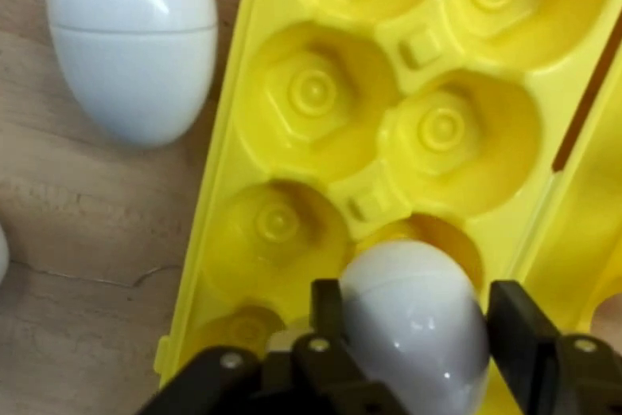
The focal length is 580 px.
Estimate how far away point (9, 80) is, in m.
0.190
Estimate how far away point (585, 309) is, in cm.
22.0
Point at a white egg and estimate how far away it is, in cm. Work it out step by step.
Location: (413, 311)
Opposite edges: (353, 260), (484, 391)
Span in pixels = sqrt((484 - 353)^2 + (391 - 260)^2) = 185 px
True span: about 5.1 cm
Depth = focal length * true span / span in pixels = 580 * 5.1 / 185 = 16.0 cm
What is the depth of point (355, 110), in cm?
18.7
